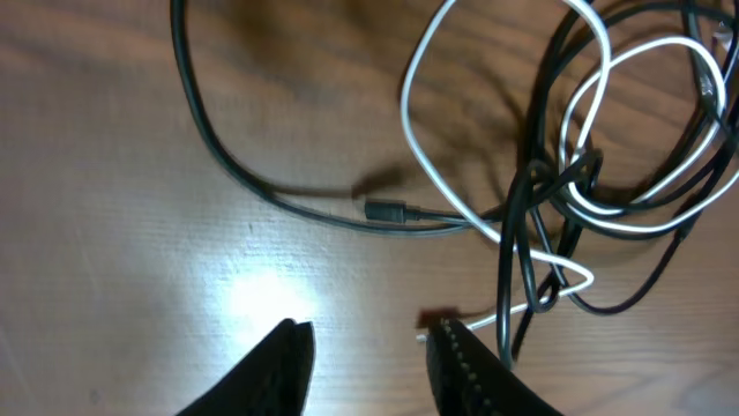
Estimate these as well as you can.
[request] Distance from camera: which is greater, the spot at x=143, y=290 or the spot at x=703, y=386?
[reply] spot at x=703, y=386
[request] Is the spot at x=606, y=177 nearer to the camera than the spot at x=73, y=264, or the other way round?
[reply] spot at x=73, y=264
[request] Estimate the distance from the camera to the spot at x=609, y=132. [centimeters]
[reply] 21.1
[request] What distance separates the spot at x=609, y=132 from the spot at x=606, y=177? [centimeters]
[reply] 2.8
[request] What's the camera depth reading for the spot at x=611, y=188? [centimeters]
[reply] 22.6
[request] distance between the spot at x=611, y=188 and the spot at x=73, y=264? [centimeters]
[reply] 28.4
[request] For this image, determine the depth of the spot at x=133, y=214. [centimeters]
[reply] 15.9
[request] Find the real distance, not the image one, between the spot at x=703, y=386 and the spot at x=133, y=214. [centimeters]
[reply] 46.9
